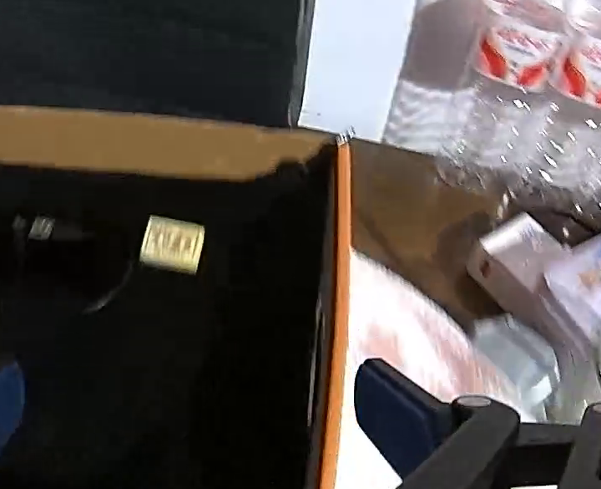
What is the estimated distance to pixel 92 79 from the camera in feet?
1.30

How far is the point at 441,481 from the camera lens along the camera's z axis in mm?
73

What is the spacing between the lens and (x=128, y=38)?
37.2cm

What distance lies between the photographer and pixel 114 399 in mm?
279

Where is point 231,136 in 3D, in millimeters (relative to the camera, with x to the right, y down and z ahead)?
(-37, -59, 334)

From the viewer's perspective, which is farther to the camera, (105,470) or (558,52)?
(558,52)

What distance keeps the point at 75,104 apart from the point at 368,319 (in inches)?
9.91

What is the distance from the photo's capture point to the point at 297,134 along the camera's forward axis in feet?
1.09

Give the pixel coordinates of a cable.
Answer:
(43,232)

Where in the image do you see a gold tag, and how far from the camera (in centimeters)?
(174, 247), 33.1 centimeters

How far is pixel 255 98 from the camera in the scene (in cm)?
38.1

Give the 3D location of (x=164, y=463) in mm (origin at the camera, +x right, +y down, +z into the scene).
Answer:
(-58, 98, 260)

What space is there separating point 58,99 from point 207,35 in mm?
129

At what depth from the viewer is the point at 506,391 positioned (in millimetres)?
290

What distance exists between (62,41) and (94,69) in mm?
30

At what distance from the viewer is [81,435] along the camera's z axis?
0.867 ft

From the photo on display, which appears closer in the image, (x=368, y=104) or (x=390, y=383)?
(x=390, y=383)

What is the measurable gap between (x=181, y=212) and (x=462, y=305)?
0.637ft
